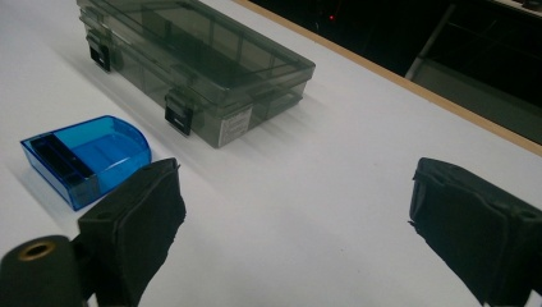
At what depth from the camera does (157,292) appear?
0.142 metres

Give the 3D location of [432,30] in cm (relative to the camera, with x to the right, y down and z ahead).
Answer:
(84.0, -63.9, 142.9)

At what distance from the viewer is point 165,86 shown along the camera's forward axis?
0.744 feet

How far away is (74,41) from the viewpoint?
29.6 cm

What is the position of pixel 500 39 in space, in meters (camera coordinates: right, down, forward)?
(1.113, -0.554, 1.336)

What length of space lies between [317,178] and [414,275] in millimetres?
95

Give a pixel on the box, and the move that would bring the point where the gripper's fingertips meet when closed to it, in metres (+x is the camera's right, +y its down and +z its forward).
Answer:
(192, 63), offset (-0.066, -0.072, 0.090)

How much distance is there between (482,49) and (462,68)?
11.9 cm

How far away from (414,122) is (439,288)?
216 millimetres

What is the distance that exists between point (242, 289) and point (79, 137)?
0.486ft

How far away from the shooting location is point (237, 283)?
0.504 ft

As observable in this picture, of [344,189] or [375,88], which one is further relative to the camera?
[375,88]

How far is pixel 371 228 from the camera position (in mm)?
203

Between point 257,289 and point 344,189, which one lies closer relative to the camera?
point 257,289

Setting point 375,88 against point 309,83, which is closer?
point 309,83

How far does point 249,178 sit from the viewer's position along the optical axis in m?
0.212

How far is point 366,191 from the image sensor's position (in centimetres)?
23.2

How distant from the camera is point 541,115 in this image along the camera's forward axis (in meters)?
1.347
